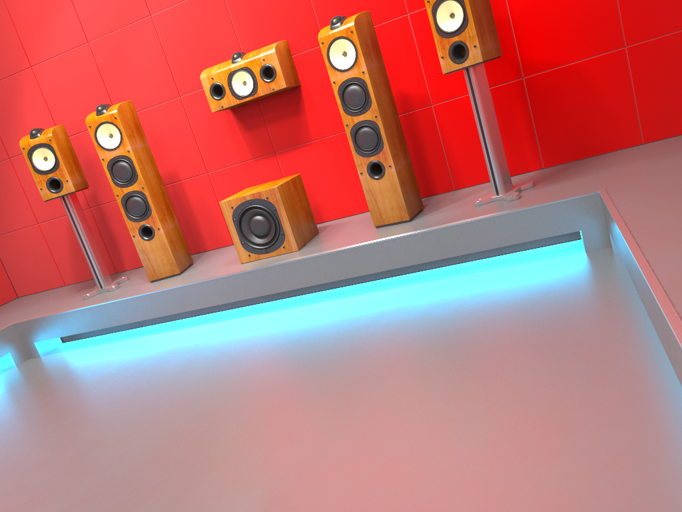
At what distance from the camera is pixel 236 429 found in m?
1.97

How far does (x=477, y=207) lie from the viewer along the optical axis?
2.84 m

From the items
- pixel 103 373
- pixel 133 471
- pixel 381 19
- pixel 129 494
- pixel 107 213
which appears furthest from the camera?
pixel 107 213

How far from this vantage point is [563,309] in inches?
81.8

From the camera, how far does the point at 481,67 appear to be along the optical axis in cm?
276

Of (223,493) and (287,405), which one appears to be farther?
(287,405)

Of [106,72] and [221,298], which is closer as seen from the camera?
[221,298]

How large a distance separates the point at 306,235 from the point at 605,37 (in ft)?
6.01

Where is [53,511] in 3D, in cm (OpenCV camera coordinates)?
(-88, 78, 181)

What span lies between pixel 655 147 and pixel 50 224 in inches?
156

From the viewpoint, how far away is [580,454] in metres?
1.34

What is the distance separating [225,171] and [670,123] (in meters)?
2.54

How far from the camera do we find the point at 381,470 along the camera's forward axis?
151 centimetres

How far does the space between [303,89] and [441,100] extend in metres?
0.81

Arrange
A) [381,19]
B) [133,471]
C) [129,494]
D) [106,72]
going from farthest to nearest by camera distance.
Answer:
1. [106,72]
2. [381,19]
3. [133,471]
4. [129,494]

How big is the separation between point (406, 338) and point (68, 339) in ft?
8.44

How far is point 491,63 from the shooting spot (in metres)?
3.15

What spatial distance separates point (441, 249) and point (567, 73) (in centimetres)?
120

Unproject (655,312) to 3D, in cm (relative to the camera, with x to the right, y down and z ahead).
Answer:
(79, 14, 148)

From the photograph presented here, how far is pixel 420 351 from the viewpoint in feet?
6.92

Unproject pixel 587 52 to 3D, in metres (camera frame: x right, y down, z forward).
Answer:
(1.25, -1.03, 3.00)

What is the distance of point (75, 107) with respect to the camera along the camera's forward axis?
13.0 feet

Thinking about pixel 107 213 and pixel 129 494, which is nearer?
pixel 129 494
